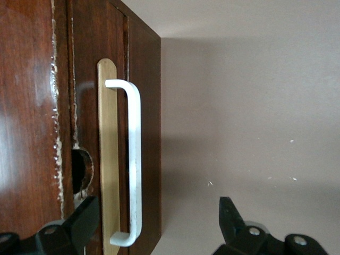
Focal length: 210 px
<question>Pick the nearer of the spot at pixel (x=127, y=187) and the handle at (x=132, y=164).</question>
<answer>The handle at (x=132, y=164)</answer>
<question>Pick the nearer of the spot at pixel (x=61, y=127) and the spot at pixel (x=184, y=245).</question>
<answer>The spot at pixel (x=61, y=127)</answer>
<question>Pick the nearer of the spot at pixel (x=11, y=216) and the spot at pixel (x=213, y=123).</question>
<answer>The spot at pixel (x=11, y=216)</answer>
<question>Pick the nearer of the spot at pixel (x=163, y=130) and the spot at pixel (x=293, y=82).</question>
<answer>The spot at pixel (x=293, y=82)</answer>
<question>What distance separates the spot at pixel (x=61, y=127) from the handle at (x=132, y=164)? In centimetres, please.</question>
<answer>7.1 centimetres</answer>
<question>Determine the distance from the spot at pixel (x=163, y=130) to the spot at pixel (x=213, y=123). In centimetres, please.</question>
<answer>8.5 centimetres</answer>
